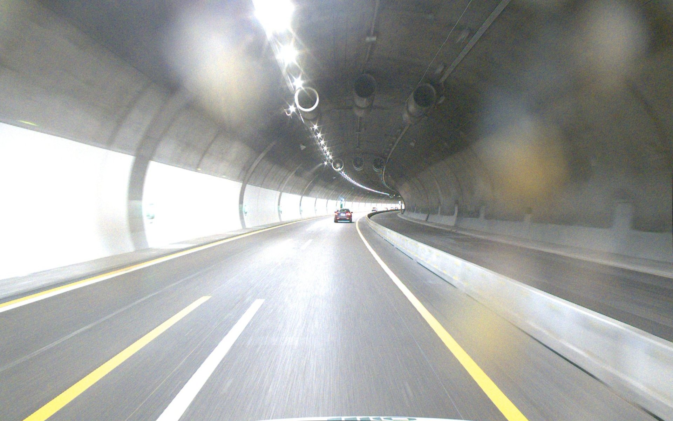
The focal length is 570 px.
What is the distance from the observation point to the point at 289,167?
5492 centimetres

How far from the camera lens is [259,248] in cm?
2043

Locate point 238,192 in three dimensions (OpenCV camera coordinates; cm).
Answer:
(-697, -94, 3809)

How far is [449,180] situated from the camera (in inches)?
1985

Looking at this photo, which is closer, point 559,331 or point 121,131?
point 559,331

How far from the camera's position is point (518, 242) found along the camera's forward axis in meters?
26.0

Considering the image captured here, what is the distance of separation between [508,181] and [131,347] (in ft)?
96.5

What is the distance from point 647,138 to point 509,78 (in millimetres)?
6695

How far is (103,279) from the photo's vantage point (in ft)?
38.2

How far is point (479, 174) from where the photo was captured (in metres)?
38.9

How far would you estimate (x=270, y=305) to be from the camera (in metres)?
8.77

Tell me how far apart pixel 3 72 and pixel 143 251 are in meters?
8.65

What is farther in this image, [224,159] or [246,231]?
[246,231]

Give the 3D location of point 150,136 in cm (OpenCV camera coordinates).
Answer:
(-654, -230, 1939)

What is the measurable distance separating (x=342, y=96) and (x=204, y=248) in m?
17.4

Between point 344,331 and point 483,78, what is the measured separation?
65.9 ft

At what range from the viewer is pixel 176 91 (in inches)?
729

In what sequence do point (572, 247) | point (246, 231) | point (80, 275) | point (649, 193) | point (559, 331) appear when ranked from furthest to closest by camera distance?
point (246, 231)
point (572, 247)
point (649, 193)
point (80, 275)
point (559, 331)

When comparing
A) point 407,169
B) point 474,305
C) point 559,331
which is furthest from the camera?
point 407,169

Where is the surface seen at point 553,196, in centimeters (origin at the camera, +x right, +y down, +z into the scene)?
(978, -46, 2612)

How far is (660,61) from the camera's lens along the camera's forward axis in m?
14.8

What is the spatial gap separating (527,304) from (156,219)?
669 inches

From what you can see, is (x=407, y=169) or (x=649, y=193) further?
(x=407, y=169)
